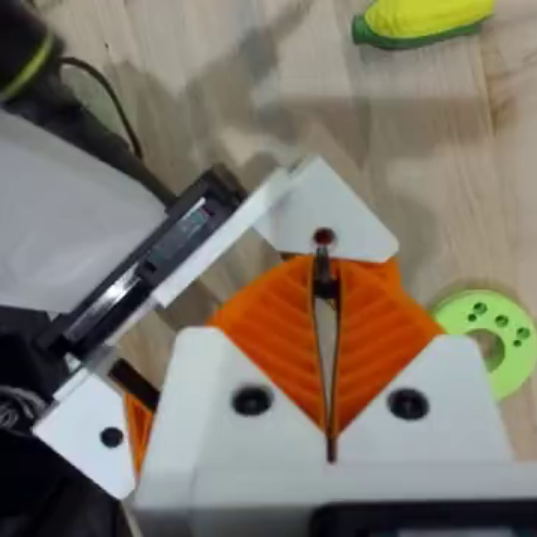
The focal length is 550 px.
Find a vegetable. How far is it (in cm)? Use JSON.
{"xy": [419, 23], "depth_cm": 34.3}
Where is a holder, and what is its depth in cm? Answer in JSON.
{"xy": [515, 349], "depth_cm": 40.5}
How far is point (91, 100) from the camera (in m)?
0.38
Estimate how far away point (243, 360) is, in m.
0.15
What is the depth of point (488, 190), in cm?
39.5
